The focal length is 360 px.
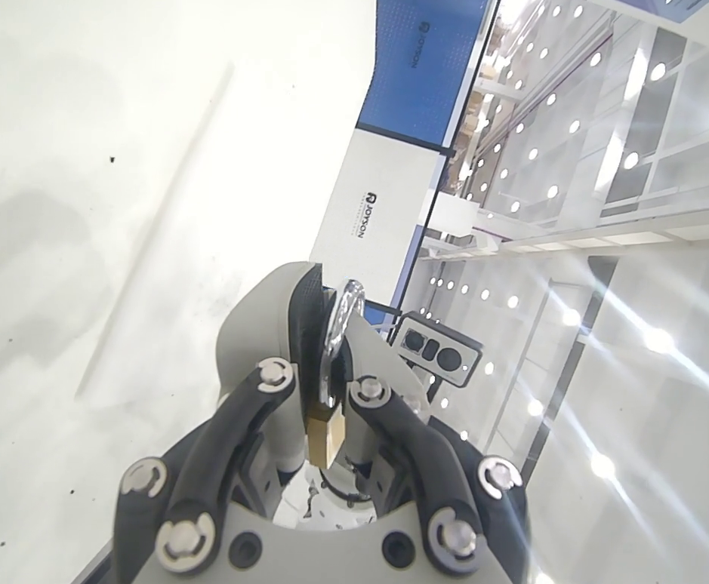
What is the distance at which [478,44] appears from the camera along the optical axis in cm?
279.1

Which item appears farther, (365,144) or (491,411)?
(491,411)

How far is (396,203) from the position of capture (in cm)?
296.2

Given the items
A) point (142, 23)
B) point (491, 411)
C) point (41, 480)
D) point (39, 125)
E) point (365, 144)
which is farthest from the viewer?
point (491, 411)

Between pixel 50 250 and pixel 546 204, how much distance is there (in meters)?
7.90

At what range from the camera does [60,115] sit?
0.11 m

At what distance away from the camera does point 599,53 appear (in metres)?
6.16

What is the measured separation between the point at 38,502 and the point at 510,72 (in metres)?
9.29

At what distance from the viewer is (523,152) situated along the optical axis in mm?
7536

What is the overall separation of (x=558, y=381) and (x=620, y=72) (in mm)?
5168

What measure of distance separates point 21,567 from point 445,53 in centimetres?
343.7

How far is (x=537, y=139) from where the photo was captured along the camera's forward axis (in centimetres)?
723.3

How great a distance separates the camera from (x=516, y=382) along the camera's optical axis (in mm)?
7274

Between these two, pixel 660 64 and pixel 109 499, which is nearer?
pixel 109 499

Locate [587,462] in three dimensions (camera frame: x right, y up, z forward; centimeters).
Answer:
(366.2, -268.1, 564.5)

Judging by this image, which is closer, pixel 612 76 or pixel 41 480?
pixel 41 480

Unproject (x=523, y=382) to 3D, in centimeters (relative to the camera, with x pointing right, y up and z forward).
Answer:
(328.9, -177.1, 711.9)

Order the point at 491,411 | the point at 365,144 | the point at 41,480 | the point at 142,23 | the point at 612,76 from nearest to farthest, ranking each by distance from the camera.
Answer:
the point at 142,23 → the point at 41,480 → the point at 365,144 → the point at 612,76 → the point at 491,411

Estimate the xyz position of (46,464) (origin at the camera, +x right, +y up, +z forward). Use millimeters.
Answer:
(-148, -83, 155)

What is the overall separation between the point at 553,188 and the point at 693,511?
5.29 meters

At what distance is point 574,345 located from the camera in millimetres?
6323

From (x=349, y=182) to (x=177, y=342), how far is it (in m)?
2.87

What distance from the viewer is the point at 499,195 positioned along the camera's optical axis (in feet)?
26.14
